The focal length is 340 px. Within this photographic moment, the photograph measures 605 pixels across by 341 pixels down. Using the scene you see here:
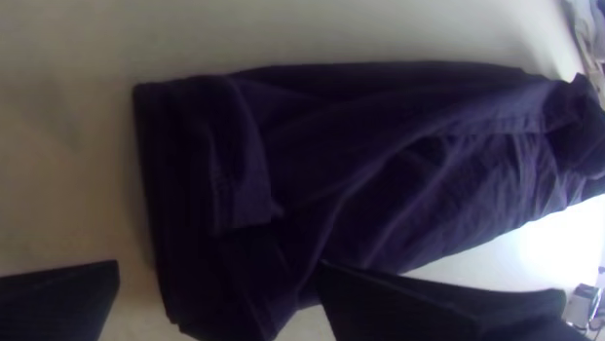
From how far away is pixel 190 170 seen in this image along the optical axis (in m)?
0.129

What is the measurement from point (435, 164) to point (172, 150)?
150 mm

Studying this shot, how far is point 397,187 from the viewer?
7.17 inches

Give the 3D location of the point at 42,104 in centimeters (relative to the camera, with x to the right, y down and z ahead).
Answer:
(-11.5, -3.2, 11.6)

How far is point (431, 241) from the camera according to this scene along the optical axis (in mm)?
198

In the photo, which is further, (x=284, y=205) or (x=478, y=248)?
(x=478, y=248)

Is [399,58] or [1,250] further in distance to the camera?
[399,58]

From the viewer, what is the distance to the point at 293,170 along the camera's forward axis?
0.155 metres

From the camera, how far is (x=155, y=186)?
0.431 feet

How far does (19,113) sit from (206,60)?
0.307 feet

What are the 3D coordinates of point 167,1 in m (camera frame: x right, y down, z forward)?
(-0.062, -0.085, 0.142)

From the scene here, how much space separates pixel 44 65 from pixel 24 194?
62 millimetres

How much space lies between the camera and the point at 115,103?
132mm

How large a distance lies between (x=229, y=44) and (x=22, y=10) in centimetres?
10.9

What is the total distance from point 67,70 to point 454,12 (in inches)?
11.06

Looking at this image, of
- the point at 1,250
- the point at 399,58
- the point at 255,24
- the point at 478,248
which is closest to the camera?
the point at 1,250

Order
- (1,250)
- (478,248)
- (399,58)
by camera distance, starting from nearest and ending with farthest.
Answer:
1. (1,250)
2. (399,58)
3. (478,248)

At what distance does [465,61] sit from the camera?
242 millimetres

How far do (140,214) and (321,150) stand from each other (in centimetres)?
8.9

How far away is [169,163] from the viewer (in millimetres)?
129

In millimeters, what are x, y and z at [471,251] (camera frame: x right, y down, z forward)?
(144, 63, 250)

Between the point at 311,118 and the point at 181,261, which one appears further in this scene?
the point at 311,118

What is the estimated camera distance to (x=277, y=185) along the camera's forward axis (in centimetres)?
15.2
